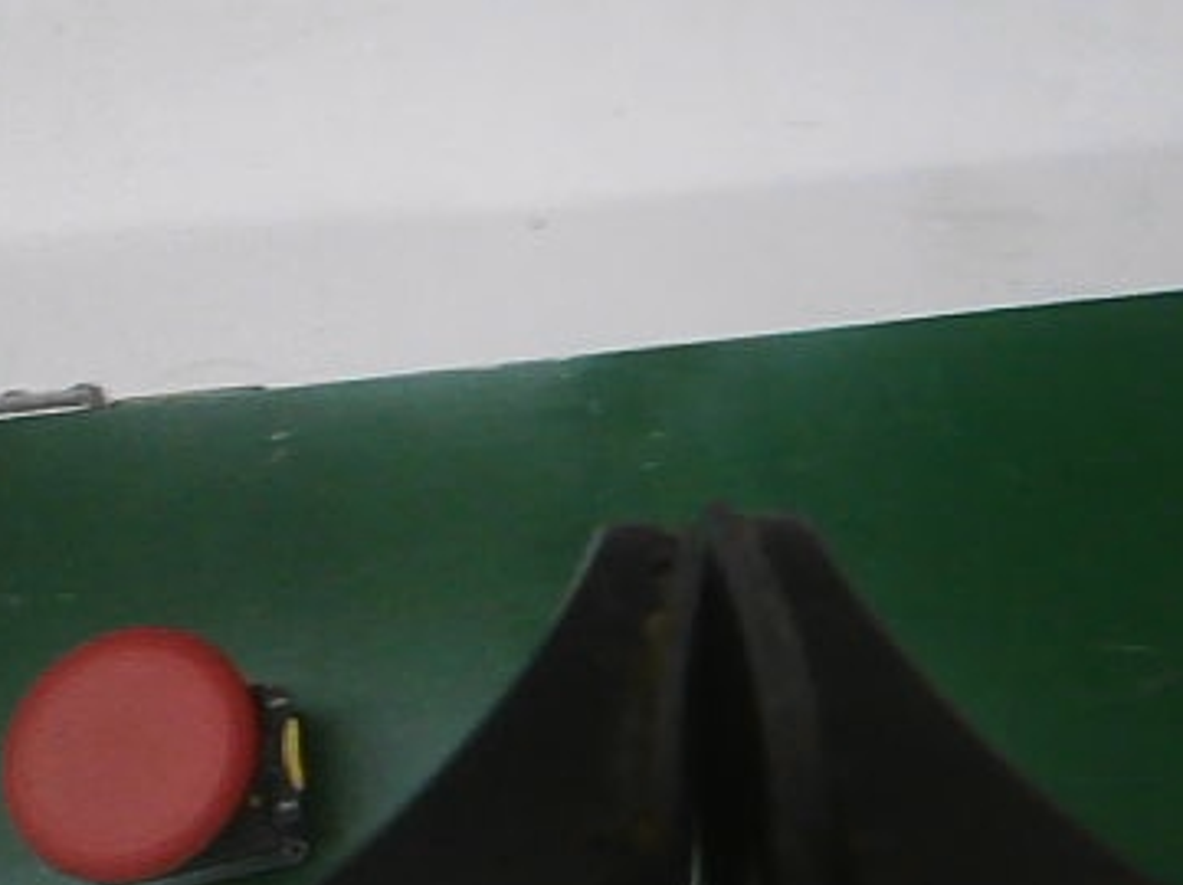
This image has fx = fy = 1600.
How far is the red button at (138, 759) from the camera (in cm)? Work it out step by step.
Actual size ~ 3.9 cm
Endpoints: (48, 669), (215, 836)
Apparent size = sqrt((215 - 48)**2 + (836 - 669)**2) = 236 px
Depth = focal length * actual size / apparent size = 1600 * 3.9 / 236 = 26.4 cm
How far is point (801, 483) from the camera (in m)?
0.348
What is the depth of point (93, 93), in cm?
45.0
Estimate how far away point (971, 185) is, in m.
0.457
